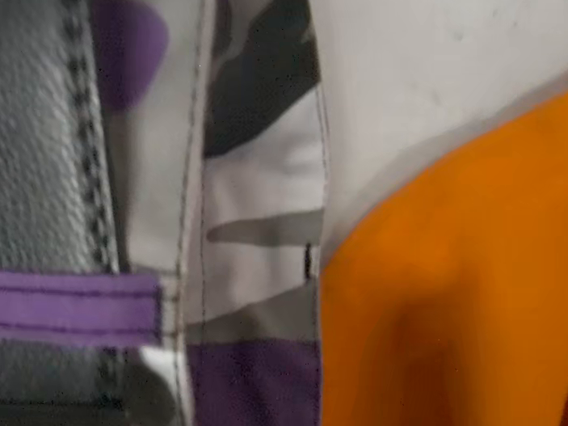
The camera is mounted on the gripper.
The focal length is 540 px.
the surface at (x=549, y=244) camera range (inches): 8.5
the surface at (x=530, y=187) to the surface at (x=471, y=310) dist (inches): 1.9
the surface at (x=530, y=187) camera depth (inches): 8.7
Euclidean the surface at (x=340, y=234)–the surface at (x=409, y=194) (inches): 0.9
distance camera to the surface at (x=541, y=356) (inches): 8.0
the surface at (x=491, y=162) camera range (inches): 8.6
